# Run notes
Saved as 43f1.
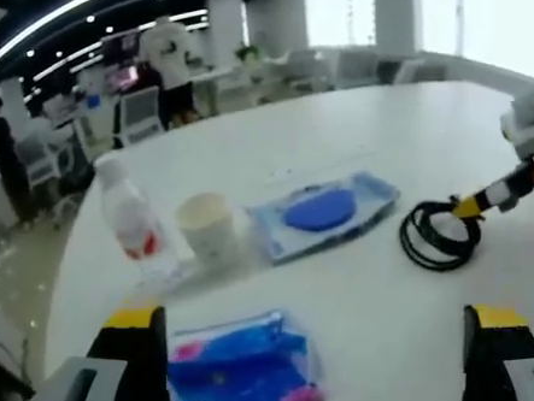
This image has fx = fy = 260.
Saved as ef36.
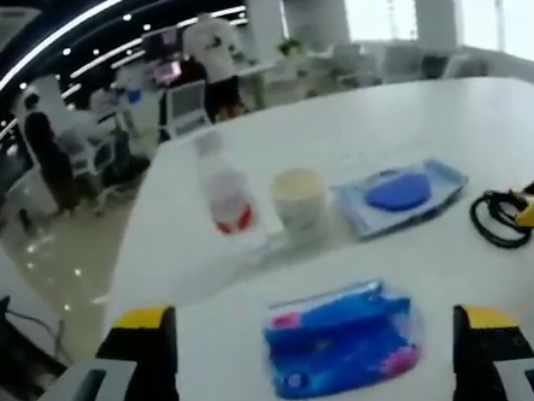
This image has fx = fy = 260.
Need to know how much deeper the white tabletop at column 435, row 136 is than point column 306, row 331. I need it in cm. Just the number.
30.5
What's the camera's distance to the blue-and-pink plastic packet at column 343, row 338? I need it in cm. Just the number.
18.9
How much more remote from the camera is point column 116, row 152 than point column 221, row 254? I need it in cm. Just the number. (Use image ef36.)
218.6
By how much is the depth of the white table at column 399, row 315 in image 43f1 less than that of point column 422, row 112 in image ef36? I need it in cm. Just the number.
42.8
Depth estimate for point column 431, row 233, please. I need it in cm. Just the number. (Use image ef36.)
28.0
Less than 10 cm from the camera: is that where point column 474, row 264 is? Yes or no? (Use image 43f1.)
no
